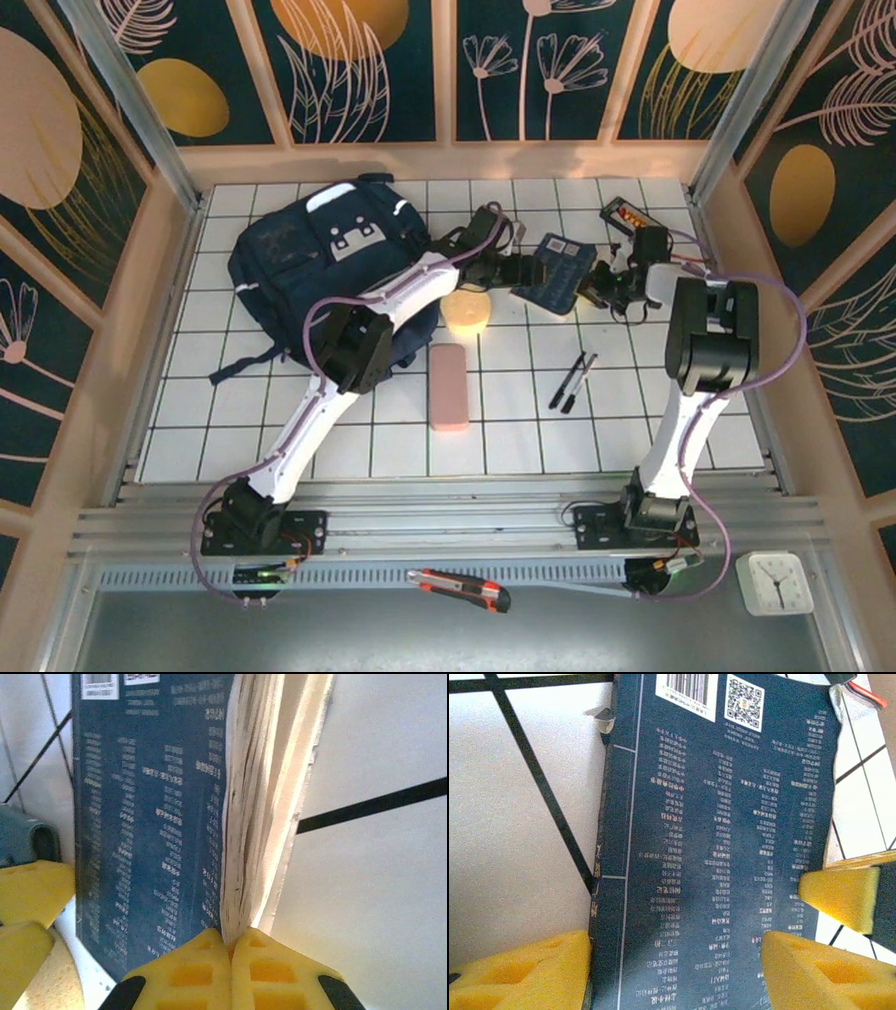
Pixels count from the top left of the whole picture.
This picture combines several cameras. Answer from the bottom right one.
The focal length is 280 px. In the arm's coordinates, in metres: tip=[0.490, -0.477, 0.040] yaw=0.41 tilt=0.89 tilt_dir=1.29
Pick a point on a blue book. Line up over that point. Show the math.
Blue book: at (728, 849)
Where the gripper would land: (651, 938)
Gap right in the image: about 0.043 m
Gap up in the image: about 0.038 m
Image right, in the arm's axes = (cos(yaw), sin(yaw)) = (cos(0.41), sin(0.41)) = (0.917, 0.399)
Image up, in the arm's axes = (-sin(yaw), cos(yaw)) = (-0.399, 0.917)
Move = gap right * image right + gap up * image up = 0.043 * (0.917, 0.399) + 0.038 * (-0.399, 0.917) = (0.024, 0.052) m
New position = tip + move = (0.490, -0.477) + (0.024, 0.052) = (0.514, -0.425) m
Length of the move = sqrt(0.024^2 + 0.052^2) = 0.057 m
Lined up before the move (within 0.02 m)? 0.057 >= 0.02, so no
